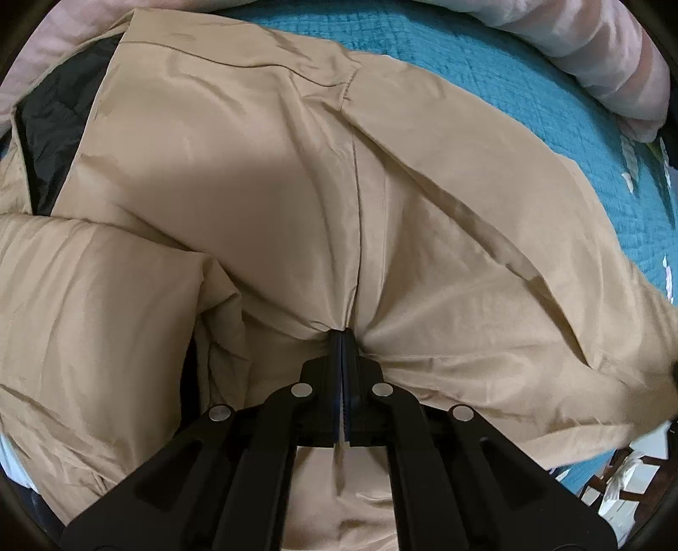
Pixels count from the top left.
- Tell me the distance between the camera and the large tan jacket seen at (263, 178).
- roughly 10.6 cm
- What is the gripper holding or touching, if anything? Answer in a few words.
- tan fabric of a garment
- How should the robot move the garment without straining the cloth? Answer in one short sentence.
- Keep a firm pinch on the fabric and move it slowly so that it doesn't snag or pull on the seams.
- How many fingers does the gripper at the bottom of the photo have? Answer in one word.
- Two
